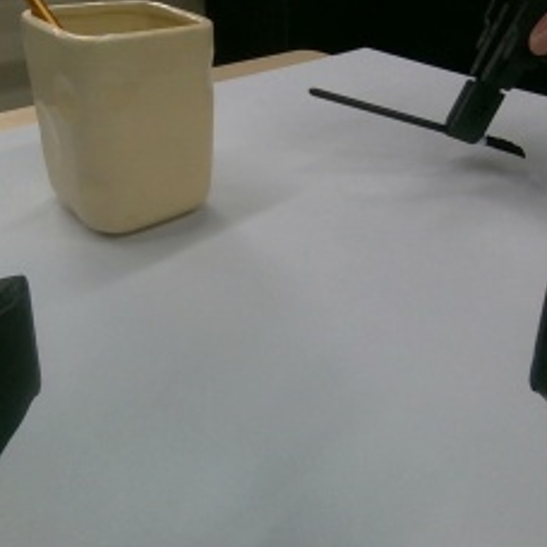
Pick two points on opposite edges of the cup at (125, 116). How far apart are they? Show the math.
Real span ≈ 9.6 cm
Endpoints: (37, 116), (212, 116)
Span in pixels = 212 − 37 = 175 px
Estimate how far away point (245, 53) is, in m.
1.51
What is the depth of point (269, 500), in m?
0.18
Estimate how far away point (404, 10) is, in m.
1.20
